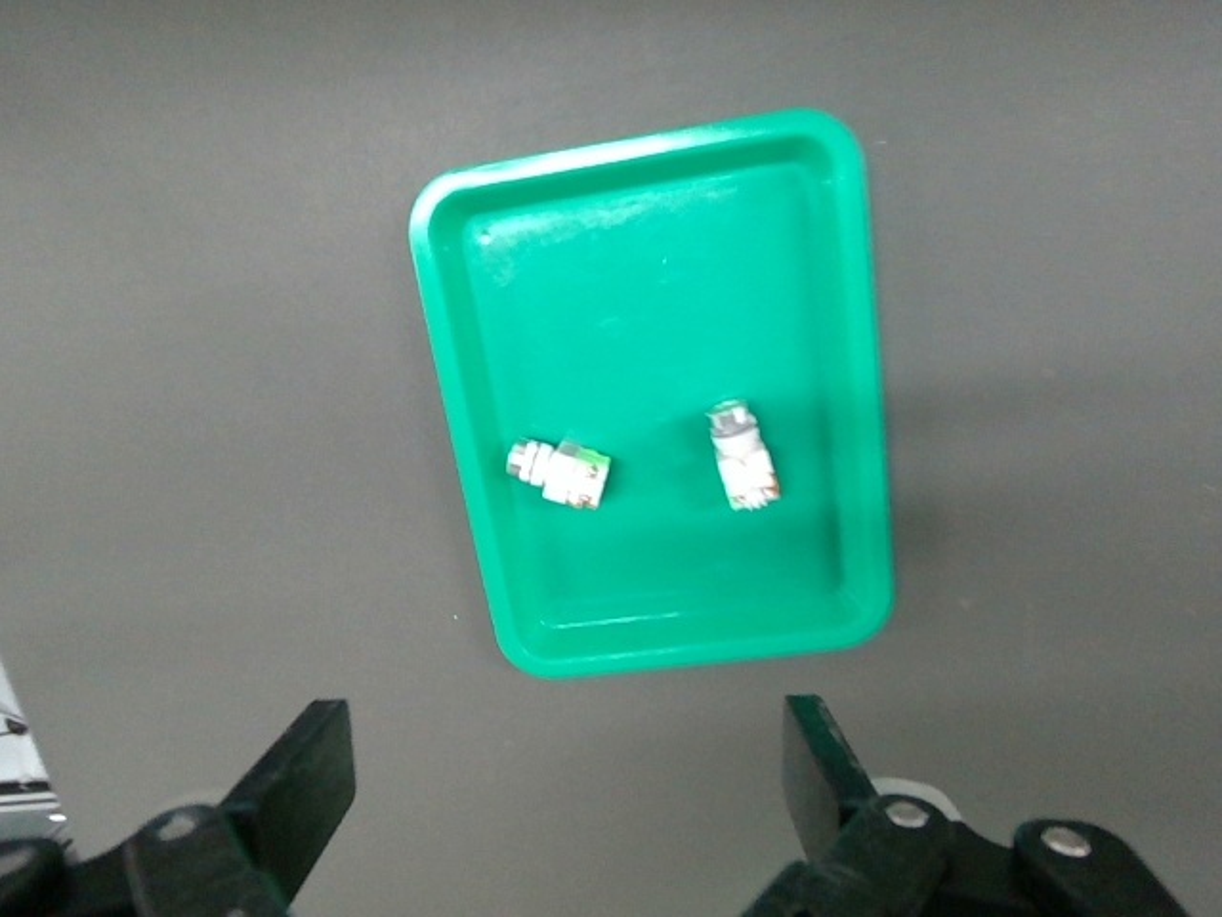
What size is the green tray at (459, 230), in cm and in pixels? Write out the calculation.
Physical span: about 33.2 cm
Edges: (628, 139), (703, 661)
Span in the image = sqrt((703 - 628)^2 + (661 - 139)^2) = 527 px
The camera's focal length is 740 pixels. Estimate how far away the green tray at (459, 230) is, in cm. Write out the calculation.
Distance = focal length * physical span / span in the image = 740 * 33.2 / 527 = 46.6 cm
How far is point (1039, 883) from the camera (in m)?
0.09
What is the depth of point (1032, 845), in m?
0.10
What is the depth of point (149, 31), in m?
0.45
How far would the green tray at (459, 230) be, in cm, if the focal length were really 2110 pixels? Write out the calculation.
Distance = focal length * physical span / span in the image = 2110 * 33.2 / 527 = 132.9 cm
